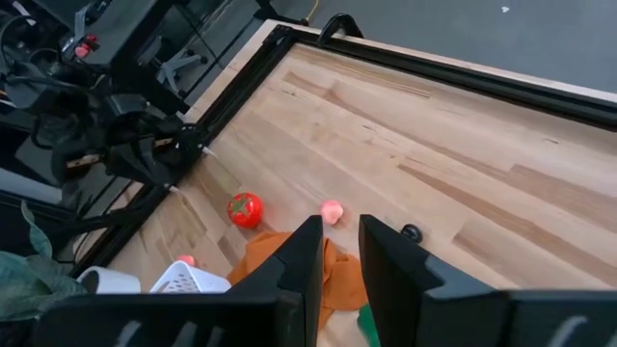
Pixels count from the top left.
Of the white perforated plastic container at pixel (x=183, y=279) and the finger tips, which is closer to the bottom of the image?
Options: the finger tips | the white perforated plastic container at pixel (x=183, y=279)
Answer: the white perforated plastic container at pixel (x=183, y=279)
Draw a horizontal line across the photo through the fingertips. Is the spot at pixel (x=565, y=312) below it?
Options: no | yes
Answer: yes
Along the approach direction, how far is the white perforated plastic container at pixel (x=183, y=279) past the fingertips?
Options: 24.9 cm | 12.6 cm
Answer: 24.9 cm
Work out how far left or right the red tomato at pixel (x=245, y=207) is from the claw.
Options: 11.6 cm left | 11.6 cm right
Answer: 11.6 cm left
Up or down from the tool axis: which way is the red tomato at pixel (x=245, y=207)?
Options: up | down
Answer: down
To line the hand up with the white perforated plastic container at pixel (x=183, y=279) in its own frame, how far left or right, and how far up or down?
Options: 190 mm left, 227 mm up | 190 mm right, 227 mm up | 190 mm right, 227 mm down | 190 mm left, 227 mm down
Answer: 190 mm left, 227 mm down
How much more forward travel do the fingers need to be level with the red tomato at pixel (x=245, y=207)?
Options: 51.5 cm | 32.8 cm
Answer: 32.8 cm
